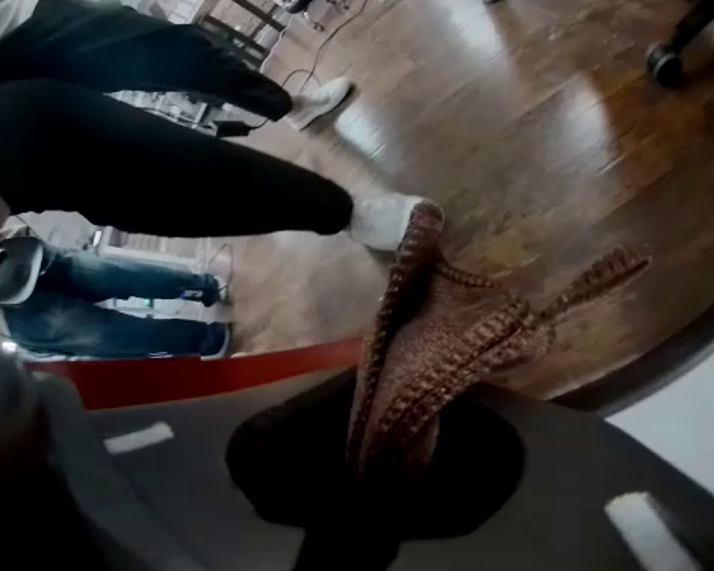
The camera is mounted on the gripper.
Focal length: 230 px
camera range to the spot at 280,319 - 0.66 m
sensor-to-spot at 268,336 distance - 0.70 m
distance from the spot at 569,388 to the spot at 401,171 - 0.45 m
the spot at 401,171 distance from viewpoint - 0.41 m
